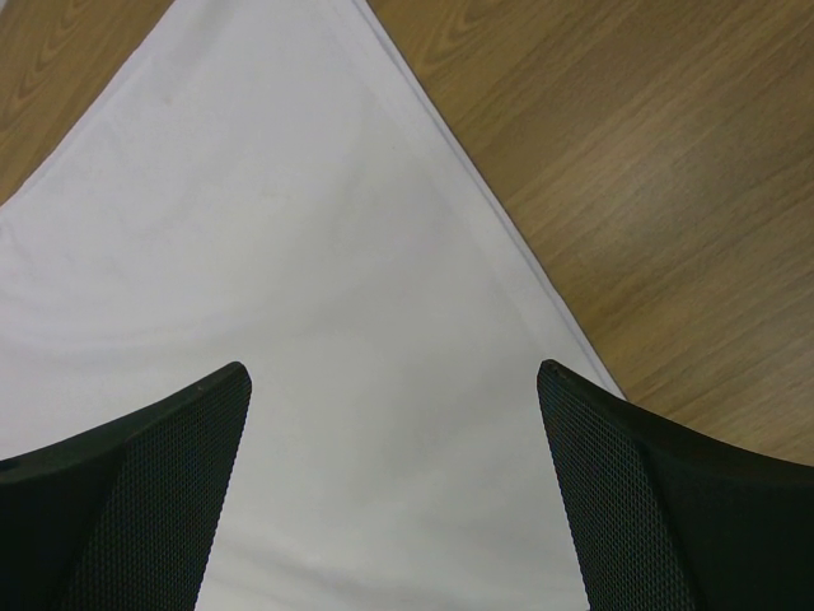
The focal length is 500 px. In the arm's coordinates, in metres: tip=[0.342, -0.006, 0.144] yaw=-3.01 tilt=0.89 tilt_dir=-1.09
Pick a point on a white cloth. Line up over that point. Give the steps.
White cloth: at (263, 203)
Going straight down, the gripper lands at: (494, 332)
Gap right in the picture ≈ -0.146 m
Gap up in the picture ≈ 0.079 m
Picture right, in the arm's axes = (cos(yaw), sin(yaw)) = (cos(-3.01), sin(-3.01)) = (-0.991, -0.131)
Picture up, in the arm's axes = (-sin(yaw), cos(yaw)) = (0.131, -0.991)
Move = gap right × picture right + gap up × picture up = -0.146 × (-0.991, -0.131) + 0.079 × (0.131, -0.991) = (0.155, -0.059) m
New position = tip + move = (0.342, -0.006) + (0.155, -0.059) = (0.497, -0.065) m
Length of the move = √(0.155² + (-0.059)²) = 0.166 m
Lined up before the move (within 0.02 m)? 0.166 ≥ 0.02, so no
